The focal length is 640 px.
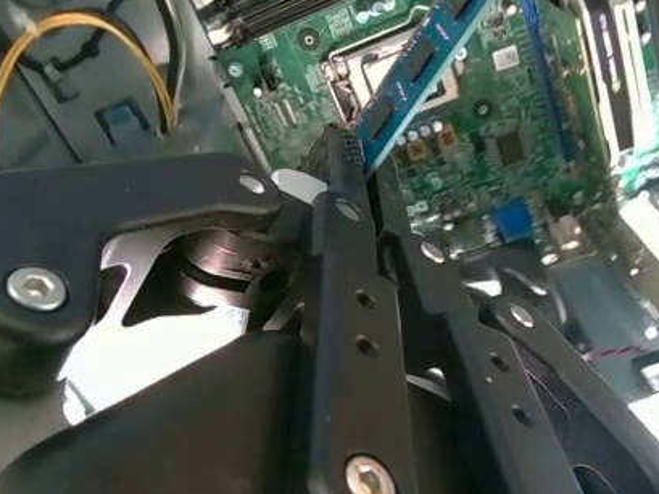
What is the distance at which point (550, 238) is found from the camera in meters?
0.381

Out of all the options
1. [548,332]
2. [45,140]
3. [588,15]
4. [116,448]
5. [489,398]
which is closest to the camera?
[116,448]

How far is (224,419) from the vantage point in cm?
7.5

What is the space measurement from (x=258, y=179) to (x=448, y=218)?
29.2 cm

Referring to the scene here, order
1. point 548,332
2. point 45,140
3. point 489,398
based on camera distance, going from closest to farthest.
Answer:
1. point 489,398
2. point 548,332
3. point 45,140

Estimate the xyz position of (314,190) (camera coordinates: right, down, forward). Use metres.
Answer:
(-0.003, -0.012, 0.135)

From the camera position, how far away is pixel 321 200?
12.7cm

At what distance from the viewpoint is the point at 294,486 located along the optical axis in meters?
0.068

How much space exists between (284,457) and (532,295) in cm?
26.9

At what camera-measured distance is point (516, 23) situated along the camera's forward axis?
1.100 feet

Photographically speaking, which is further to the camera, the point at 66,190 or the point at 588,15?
the point at 588,15

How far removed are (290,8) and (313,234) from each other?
0.795 feet

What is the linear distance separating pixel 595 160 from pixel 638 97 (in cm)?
6.7

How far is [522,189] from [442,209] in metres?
0.050

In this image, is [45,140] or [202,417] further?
[45,140]

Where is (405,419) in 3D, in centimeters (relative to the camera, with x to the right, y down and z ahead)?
(0.9, 2.1, 7.8)

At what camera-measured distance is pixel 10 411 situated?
2.83 inches

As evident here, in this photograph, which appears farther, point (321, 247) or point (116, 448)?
point (321, 247)

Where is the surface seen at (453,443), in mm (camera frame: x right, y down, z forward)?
(17, 26, 88)

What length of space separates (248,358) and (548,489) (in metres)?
0.040

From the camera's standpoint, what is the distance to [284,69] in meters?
0.345

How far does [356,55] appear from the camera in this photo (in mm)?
337

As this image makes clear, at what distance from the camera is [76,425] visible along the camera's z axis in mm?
68
